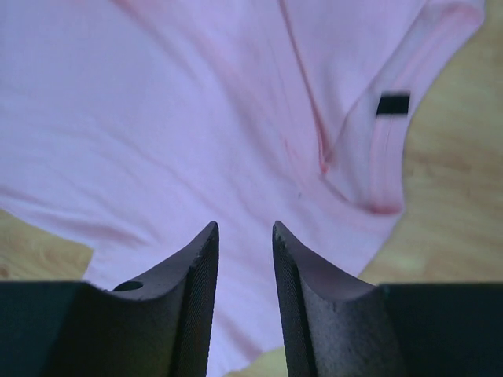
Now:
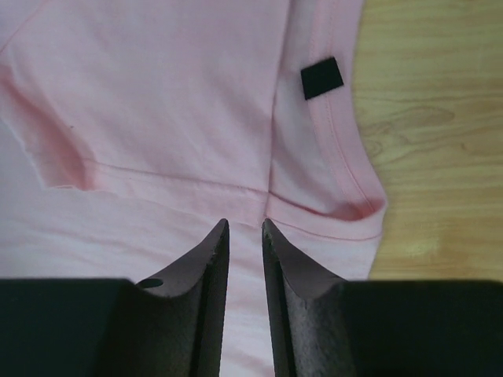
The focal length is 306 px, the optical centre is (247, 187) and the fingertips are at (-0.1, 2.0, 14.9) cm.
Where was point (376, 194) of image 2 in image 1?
[397, 203]
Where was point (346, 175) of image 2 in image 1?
[380, 182]
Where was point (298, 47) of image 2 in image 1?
[386, 79]
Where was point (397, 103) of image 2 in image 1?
[436, 143]
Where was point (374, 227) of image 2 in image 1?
[386, 226]
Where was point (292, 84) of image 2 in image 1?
[372, 101]
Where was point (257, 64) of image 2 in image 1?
[357, 74]
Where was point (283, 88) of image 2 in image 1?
[364, 101]
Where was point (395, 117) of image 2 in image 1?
[431, 153]
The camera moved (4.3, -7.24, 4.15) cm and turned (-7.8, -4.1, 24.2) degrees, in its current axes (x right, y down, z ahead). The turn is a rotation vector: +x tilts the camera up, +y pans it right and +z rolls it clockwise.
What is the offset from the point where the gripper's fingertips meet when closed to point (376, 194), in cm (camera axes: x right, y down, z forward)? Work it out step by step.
Match in image 1: (397, 203)
Lens distortion: small
Corrected for the turn = (397, 203) rotated by (7.8, 4.1, -24.2) degrees = (411, 91)
Parallax in y = 91 - 194 = -103 px
Pixels from centre = 91 - 187 = -96 px
Depth = (focal length × move down - pixels from centre × move ahead) / parallax = (306 × (-7.24) - (-96) × 4.15) / (-103) = (-2215.44 - (-398.4)) / (-103) = -1817.04 / (-103) = 17.6 cm
Right of the camera = (x - centre x) × depth / focal length = (376 - 247) × 17.6 / 306 = 7.4 cm
Down from the camera = (y - centre y) × depth / focal length = (194 - 187) × 17.6 / 306 = 0.4 cm
From the fingertips = (right, down, depth) - fingertips = (7.4, 0.4, 17.6) - (-0.1, 2.0, 14.9) = (7.5, -1.6, 2.7) cm
Between the fingers? no
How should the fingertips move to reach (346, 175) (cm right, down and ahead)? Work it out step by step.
Match in image 1: (380, 182)
Lens distortion: small
Corrected for the turn = (380, 182) rotated by (7.8, 4.1, -24.2) degrees = (386, 78)
Parallax in y = 78 - 175 = -97 px
Pixels from centre = 78 - 187 = -109 px
Depth = (focal length × move down - pixels from centre × move ahead) / parallax = (306 × (-7.24) - (-109) × 4.15) / (-97) = (-2215.44 - (-452.35)) / (-97) = -1763.09 / (-97) = 18.2 cm
Right of the camera = (x - centre x) × depth / focal length = (346 - 247) × 18.2 / 306 = 5.9 cm
Down from the camera = (y - centre y) × depth / focal length = (175 - 187) × 18.2 / 306 = -0.7 cm
From the fingertips = (right, down, depth) - fingertips = (5.9, -0.7, 18.2) - (-0.1, 2.0, 14.9) = (6.0, -2.7, 3.3) cm
Between the fingers? no
